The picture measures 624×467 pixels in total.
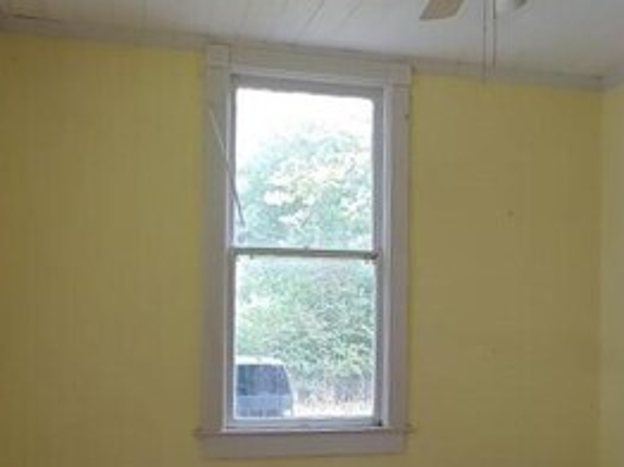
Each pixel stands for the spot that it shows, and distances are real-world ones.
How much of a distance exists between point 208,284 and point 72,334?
68cm

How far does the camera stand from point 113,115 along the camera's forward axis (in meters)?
3.71

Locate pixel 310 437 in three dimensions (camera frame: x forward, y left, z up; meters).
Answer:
(3.71, 0.00, -1.03)

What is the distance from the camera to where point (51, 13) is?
3.57m

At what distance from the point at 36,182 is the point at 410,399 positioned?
213 centimetres

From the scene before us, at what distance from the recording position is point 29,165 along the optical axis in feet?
11.8

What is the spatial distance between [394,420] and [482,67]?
1.91 meters

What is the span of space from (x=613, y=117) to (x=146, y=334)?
8.92ft

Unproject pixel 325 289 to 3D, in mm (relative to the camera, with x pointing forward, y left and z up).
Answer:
(3879, -70, -299)

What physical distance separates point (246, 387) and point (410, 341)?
881 mm

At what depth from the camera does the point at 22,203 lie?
11.8 feet

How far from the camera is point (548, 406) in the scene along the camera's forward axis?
4.02m

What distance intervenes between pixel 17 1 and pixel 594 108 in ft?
9.75

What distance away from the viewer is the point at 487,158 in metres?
4.10

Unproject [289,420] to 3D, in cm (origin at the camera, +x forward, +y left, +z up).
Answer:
(376, 11, -96)

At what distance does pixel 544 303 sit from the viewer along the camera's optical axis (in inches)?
161

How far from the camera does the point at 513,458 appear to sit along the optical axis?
155 inches

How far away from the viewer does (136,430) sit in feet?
11.7
